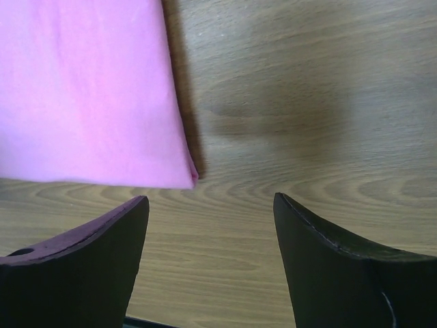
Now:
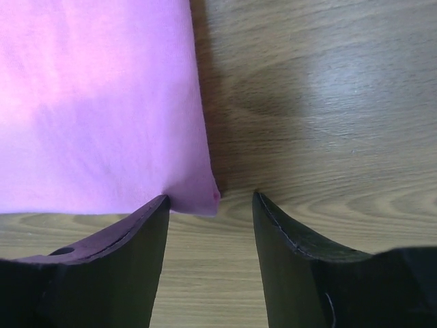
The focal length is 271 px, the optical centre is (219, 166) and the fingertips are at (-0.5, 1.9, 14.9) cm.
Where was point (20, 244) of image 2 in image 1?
[64, 213]
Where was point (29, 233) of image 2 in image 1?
[71, 204]
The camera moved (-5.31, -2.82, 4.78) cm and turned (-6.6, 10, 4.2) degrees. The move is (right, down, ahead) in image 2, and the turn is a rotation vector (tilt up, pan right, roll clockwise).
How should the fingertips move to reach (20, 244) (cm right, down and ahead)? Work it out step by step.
Match in image 1: (64, 213)
Lens distortion: small
Without the rotation = (64, 213) rotated by (6.6, -10, -4.2) degrees = (0, 199)
Parallax in y = 199 - 244 = -45 px
Pixels from centre = 199 - 166 = 33 px
Depth = (focal length · move down - pixels from centre · move ahead) / parallax = (271 · (-2.82) - 33 · 4.78) / (-45) = (-764.22 - 157.74) / (-45) = -921.96 / (-45) = 20.5 cm
Right of the camera ≈ -15.3 cm
Down from the camera ≈ 6.1 cm
Offset = (right, down, depth) - fingertips = (-15.3, 6.1, 20.5) - (-0.5, 1.9, 14.9) = (-14.8, 4.2, 5.6) cm
Would the fingertips close on that exact spot? no
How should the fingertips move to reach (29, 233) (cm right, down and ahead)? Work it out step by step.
Match in image 1: (71, 204)
Lens distortion: small
Without the rotation = (71, 204) rotated by (6.6, -10, -4.2) degrees = (7, 189)
Parallax in y = 189 - 233 = -44 px
Pixels from centre = 189 - 166 = 23 px
Depth = (focal length · move down - pixels from centre · move ahead) / parallax = (271 · (-2.82) - 23 · 4.78) / (-44) = (-764.22 - 109.94) / (-44) = -874.16 / (-44) = 19.9 cm
Right of the camera ≈ -14.2 cm
Down from the camera ≈ 5.0 cm
Offset = (right, down, depth) - fingertips = (-14.2, 5.0, 19.9) - (-0.5, 1.9, 14.9) = (-13.7, 3.1, 5.0) cm
Would the fingertips close on that exact spot? no
